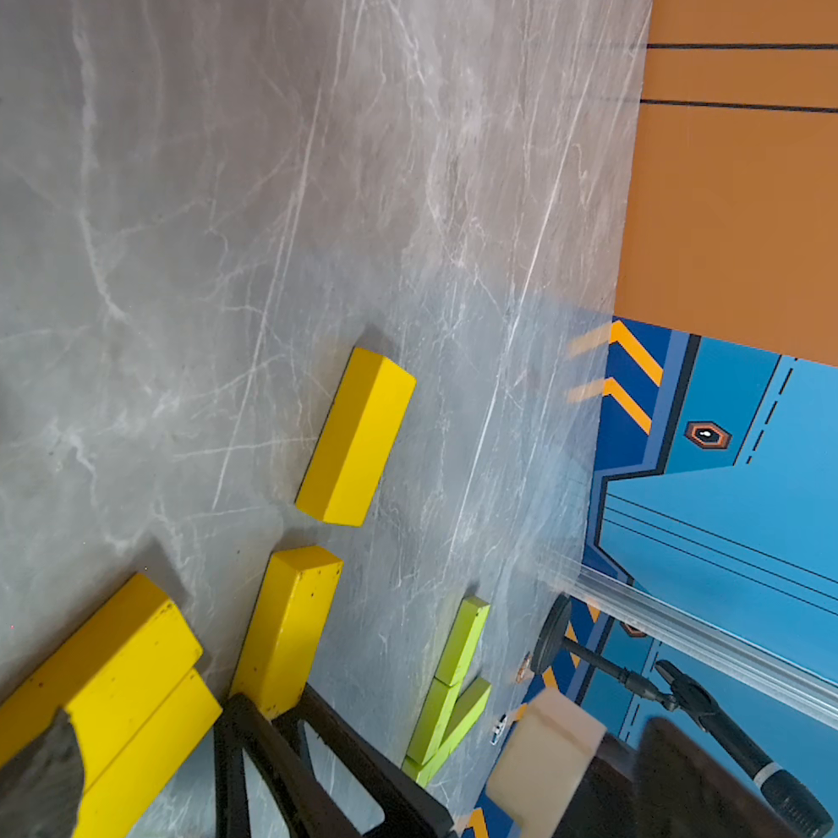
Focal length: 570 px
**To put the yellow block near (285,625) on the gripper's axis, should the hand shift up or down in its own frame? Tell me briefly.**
The gripper should go down.

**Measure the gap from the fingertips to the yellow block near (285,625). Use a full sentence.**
The yellow block near (285,625) is located 11.6 cm from the end effector's fingertips.

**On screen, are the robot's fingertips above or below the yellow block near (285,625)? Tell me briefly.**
In the shot, the robot's fingertips are below the yellow block near (285,625).

